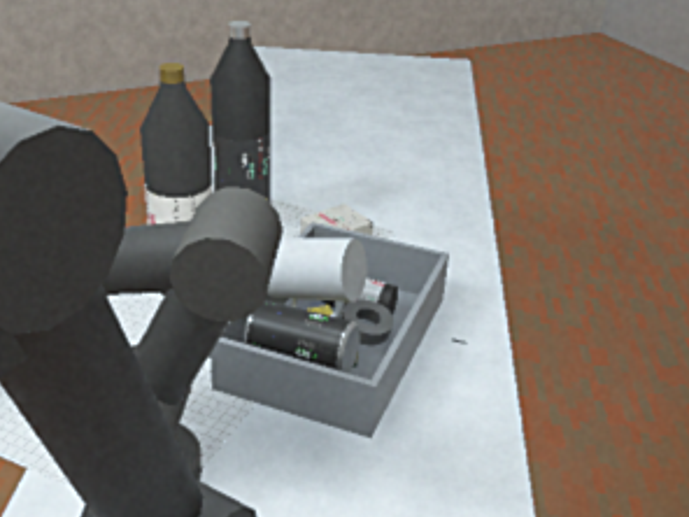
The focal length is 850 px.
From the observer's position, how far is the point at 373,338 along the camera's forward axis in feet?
3.409

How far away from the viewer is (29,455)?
0.890 meters

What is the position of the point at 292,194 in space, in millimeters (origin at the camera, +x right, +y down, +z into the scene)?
(-88, -107, 1428)

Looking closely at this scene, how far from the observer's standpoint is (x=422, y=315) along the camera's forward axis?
3.481 ft

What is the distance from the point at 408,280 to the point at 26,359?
2.536 ft

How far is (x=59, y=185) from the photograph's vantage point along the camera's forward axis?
0.389 meters

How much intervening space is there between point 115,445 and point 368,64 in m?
1.598

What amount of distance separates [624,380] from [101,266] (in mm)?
2057

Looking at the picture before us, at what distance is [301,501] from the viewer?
85.8 cm

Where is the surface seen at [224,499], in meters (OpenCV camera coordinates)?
(-0.096, 0.193, 0.675)

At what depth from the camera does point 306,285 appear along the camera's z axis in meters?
1.010

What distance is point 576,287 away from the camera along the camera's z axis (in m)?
2.646

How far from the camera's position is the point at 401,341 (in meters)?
0.974

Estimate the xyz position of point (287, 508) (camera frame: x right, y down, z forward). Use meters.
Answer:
(-0.058, 0.252, 0.849)

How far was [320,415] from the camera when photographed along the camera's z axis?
3.123 ft
